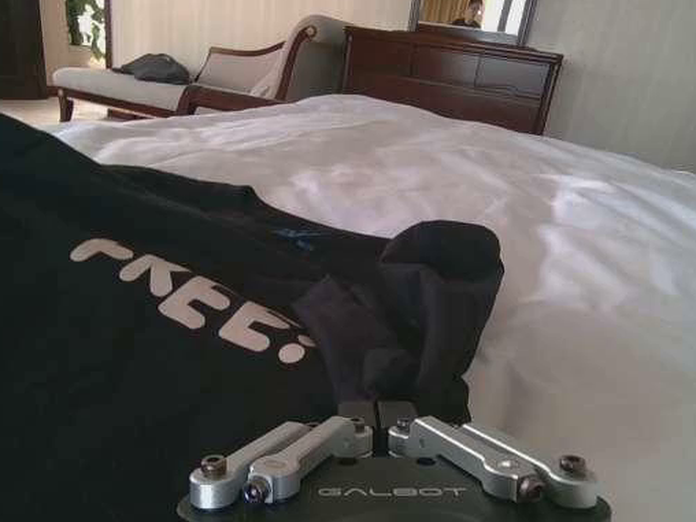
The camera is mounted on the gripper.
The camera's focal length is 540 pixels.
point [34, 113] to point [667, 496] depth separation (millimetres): 3776
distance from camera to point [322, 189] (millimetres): 581
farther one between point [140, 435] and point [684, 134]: point [684, 134]
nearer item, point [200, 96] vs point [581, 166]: point [581, 166]
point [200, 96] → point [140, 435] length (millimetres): 1715
